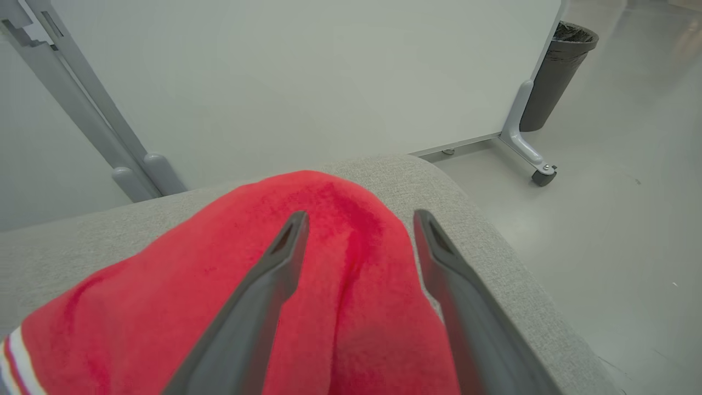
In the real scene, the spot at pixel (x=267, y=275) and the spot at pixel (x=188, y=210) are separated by 19.0 centimeters, point to point.
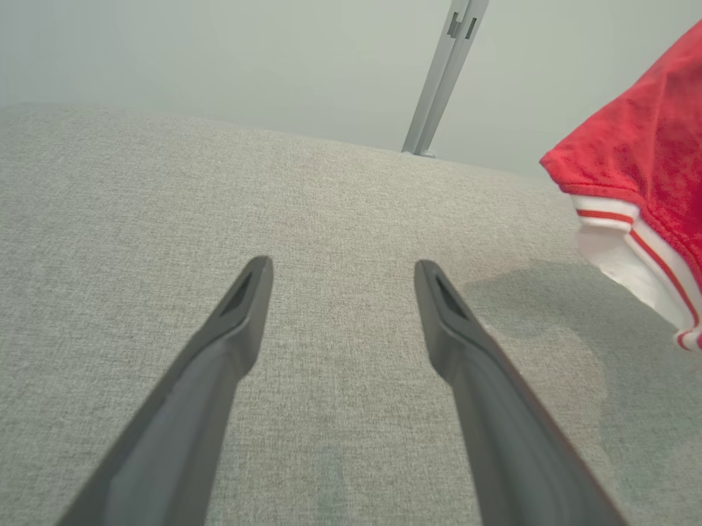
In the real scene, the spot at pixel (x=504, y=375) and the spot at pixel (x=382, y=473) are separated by 11.5 centimeters, point to point.
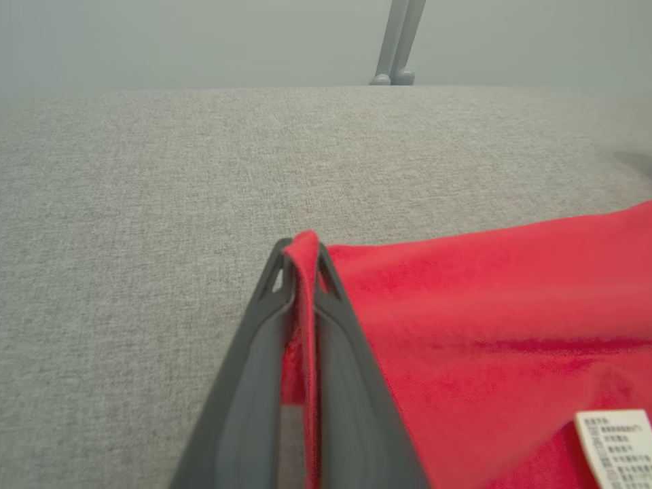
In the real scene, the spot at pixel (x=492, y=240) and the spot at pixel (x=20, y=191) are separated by 23.6 centimeters, point to point.
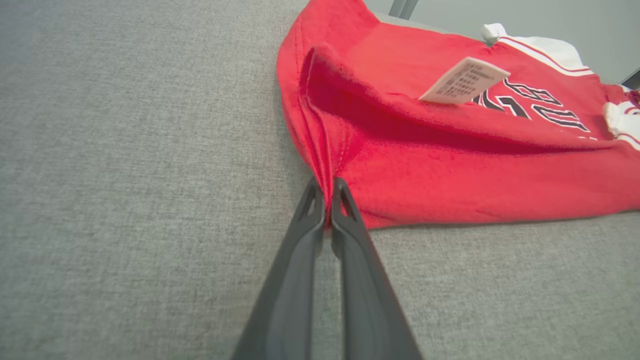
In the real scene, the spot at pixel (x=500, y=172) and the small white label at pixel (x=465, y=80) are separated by 6.0 centimeters, point to point.
